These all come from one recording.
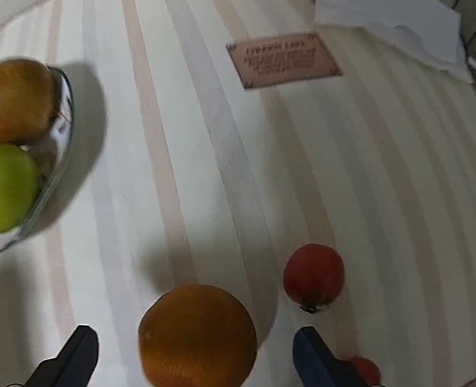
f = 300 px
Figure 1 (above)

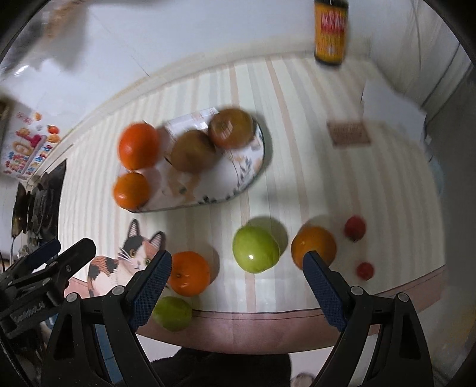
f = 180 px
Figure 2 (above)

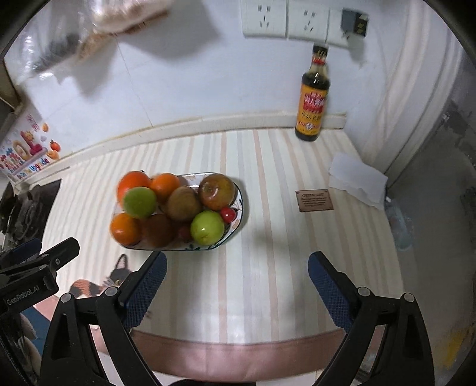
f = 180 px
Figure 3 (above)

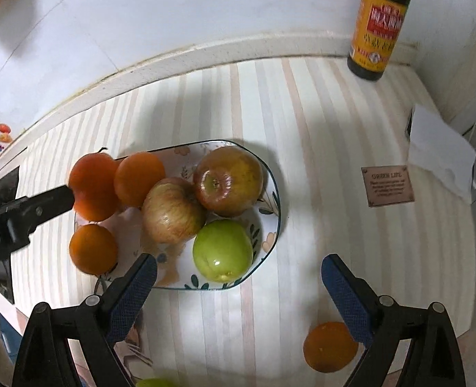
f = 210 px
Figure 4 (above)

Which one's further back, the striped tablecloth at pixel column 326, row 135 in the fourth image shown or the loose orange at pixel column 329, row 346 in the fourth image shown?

the striped tablecloth

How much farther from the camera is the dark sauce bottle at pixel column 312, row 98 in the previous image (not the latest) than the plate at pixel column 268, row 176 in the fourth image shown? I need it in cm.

11.2 cm

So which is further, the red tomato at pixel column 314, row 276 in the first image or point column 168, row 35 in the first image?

point column 168, row 35 in the first image

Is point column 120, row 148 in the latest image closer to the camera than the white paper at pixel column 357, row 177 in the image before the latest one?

yes

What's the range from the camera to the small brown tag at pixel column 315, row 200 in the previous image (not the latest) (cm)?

approximately 33.9 cm

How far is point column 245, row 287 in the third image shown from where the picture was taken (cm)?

approximately 27.1 cm

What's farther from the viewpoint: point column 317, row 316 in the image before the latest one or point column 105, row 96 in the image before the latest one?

point column 105, row 96 in the image before the latest one

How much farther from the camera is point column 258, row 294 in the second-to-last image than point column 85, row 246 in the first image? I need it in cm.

9.8 cm

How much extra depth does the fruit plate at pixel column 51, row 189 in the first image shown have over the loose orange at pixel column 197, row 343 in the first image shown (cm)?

approximately 4.9 cm

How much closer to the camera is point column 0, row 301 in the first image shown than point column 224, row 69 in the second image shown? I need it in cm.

17.7 cm

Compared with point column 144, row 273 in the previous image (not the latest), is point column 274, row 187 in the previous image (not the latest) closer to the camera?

no

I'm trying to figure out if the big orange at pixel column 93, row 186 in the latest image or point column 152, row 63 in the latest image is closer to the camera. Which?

the big orange at pixel column 93, row 186 in the latest image

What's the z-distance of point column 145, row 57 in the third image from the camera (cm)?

approximately 26.2 cm

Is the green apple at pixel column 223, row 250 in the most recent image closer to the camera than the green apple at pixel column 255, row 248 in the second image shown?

yes

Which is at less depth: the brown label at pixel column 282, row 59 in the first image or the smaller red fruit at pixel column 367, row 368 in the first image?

the smaller red fruit

